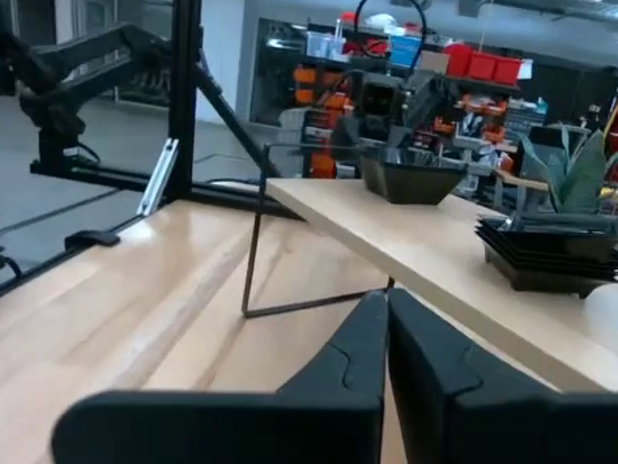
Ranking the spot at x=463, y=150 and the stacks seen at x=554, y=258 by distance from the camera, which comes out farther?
the spot at x=463, y=150
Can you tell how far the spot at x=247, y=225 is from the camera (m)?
approximately 0.720 m
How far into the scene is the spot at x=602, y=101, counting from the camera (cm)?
approximately 383.0 cm
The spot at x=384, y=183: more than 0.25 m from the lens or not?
yes
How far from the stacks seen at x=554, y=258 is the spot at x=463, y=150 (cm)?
approximately 219.7 cm
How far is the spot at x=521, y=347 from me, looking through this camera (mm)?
approximately 186 mm
